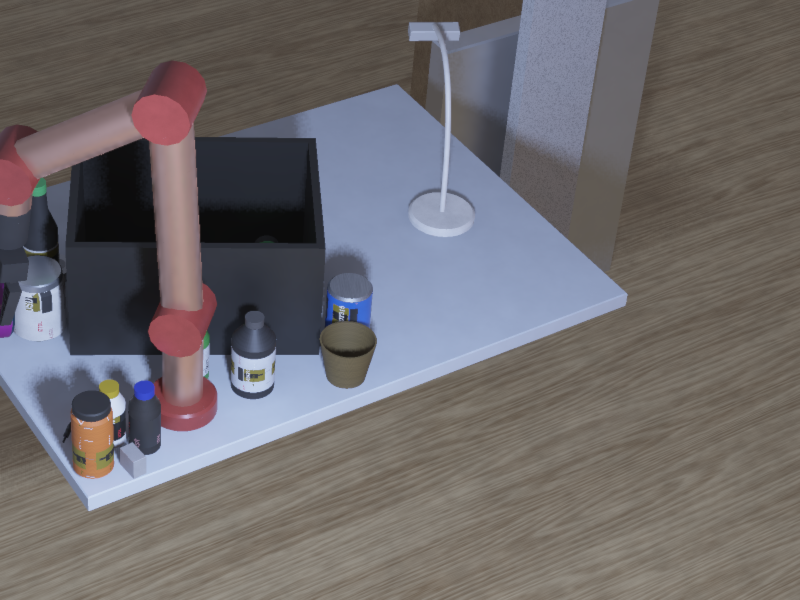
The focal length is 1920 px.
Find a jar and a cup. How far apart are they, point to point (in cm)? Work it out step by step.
Jar: pixel (41, 301), depth ≈ 304.2 cm
Cup: pixel (347, 353), depth ≈ 310.5 cm
Offset in the image plane ≈ 49.0 cm
Depth offset = 310.5 − 304.2 = 6.3 cm
Total distance = √(offset in the image plane² + depth offset²) = √(49.0² + 6.3²) = 49.4 cm
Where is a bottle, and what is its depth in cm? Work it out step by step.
Location: (145, 418)
Edge pixels: (128, 417), (160, 417)
Size in pixels = 160 − 128 = 32 px
True size ≈ 4.8 cm
Distance from the camera = focal length × true size / size in pixels = 1920 × 4.8 / 32 = 288.0 cm
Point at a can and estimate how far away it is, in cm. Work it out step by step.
Location: (349, 299)
Edge pixels: (349, 273), (349, 320)
Size in pixels = 320 − 273 = 47 px
True size ≈ 7.9 cm
Distance from the camera = focal length × true size / size in pixels = 1920 × 7.9 / 47 = 322.7 cm
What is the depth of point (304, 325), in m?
3.083
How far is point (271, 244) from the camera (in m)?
2.985
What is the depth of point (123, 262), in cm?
297.0
